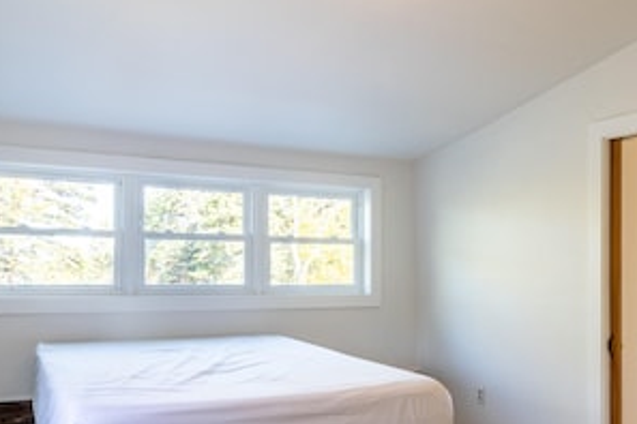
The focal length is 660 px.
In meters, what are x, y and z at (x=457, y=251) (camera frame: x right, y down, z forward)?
(0.98, 0.28, 4.53)

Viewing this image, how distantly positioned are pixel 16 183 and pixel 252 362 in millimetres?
1988

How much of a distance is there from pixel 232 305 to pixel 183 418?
2336 mm

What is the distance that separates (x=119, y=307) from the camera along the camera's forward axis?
4.24 meters

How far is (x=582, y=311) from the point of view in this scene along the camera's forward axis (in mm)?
3417

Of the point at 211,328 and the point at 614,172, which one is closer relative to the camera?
the point at 614,172

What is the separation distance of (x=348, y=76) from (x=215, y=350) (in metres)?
1.68

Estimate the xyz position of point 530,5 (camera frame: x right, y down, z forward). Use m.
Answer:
(0.95, -0.91, 2.98)

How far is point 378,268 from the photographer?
496cm

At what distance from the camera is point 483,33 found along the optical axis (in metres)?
3.22

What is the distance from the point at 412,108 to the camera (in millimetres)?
4086

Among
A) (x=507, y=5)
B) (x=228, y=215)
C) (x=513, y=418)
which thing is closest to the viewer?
(x=507, y=5)

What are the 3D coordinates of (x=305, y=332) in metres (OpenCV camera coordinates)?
(-0.08, 0.89, 4.75)

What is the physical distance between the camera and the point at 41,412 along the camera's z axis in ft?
10.4

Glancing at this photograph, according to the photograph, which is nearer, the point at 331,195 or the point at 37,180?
the point at 37,180

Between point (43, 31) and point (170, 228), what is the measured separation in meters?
1.67

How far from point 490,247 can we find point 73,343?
2.64 metres

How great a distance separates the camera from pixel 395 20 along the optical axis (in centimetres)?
312

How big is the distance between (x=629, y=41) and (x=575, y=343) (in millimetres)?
1569

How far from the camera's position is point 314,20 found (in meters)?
3.10

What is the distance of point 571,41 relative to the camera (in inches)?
129

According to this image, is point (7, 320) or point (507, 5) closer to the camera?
point (507, 5)

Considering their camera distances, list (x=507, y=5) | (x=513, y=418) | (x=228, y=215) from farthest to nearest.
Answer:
1. (x=228, y=215)
2. (x=513, y=418)
3. (x=507, y=5)
